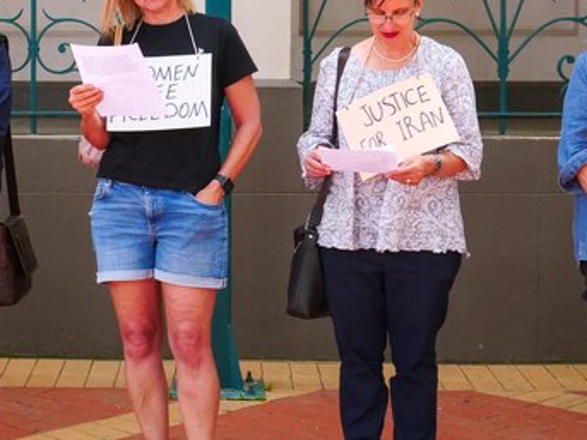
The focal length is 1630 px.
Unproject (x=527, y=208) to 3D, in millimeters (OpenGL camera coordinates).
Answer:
(1252, 66, -8814)

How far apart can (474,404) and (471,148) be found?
7.69ft

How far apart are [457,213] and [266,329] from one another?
2905 millimetres

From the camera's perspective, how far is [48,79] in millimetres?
10400

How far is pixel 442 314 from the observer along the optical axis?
6054 mm

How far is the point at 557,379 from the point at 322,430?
171 centimetres

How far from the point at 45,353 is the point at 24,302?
30 cm

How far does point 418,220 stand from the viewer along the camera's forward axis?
5.94 meters

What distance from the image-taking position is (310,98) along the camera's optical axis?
927 centimetres

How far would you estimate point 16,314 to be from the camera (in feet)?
28.8

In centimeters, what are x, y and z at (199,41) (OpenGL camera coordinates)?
(-34, 65, -592)

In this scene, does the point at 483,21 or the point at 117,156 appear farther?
the point at 483,21

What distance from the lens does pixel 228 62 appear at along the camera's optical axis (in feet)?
19.6

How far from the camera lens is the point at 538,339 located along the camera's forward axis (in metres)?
8.87

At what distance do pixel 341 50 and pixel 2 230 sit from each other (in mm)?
1465

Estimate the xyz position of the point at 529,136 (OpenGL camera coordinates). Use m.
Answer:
(1.28, 0.46, -8.96)

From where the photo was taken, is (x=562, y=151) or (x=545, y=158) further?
(x=545, y=158)

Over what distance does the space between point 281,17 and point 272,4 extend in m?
0.09

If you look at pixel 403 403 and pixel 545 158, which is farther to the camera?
pixel 545 158

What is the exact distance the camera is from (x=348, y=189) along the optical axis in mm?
6007

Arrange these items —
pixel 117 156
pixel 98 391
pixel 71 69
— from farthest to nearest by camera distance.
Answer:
pixel 71 69 > pixel 98 391 > pixel 117 156

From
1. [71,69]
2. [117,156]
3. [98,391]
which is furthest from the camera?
[71,69]

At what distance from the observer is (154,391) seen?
6.07 m
